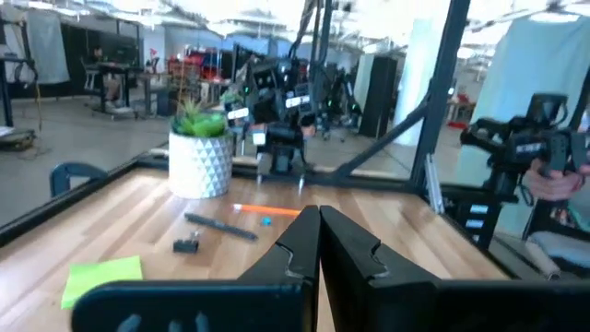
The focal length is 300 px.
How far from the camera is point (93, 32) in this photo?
198.12 inches

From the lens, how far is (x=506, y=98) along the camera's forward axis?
2.484 meters

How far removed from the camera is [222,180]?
0.635m

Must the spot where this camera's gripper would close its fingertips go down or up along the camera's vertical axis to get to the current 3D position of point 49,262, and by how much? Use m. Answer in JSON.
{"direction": "down", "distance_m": 0.100}

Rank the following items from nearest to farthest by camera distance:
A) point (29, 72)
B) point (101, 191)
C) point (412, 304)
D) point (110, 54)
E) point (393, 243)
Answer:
point (412, 304) < point (393, 243) < point (101, 191) < point (29, 72) < point (110, 54)

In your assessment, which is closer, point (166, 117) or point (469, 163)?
point (469, 163)

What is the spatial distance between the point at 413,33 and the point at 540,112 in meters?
4.620

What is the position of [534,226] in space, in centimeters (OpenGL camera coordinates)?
(193.1, -47.1, -240.2)

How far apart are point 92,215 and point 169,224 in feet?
0.427

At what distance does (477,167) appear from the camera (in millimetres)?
2794

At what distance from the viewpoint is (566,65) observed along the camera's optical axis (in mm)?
2174

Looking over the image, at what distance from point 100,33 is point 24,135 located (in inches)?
97.92

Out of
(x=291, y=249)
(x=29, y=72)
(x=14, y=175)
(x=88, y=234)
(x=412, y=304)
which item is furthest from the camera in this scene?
(x=29, y=72)

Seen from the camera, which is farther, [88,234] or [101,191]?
[101,191]

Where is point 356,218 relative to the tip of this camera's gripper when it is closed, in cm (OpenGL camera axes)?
(11.1, -8.2, -50.2)

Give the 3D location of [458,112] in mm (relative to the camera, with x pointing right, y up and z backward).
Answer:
(2630, 902, -4827)

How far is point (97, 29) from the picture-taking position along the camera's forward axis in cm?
505.1

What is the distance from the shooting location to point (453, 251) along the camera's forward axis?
1.717ft

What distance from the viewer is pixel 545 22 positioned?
2.250m

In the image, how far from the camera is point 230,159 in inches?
25.53

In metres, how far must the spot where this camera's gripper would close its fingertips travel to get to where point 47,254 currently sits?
0.449

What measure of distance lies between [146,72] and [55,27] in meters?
1.554

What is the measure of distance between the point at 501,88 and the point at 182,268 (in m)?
2.937

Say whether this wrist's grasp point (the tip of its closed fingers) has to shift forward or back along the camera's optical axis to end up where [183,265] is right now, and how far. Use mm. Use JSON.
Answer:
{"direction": "forward", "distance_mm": 293}

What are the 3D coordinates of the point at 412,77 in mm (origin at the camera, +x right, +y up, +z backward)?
(1842, 1457, -4738)

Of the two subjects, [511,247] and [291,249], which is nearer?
[291,249]

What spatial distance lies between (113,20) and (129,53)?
0.585 meters
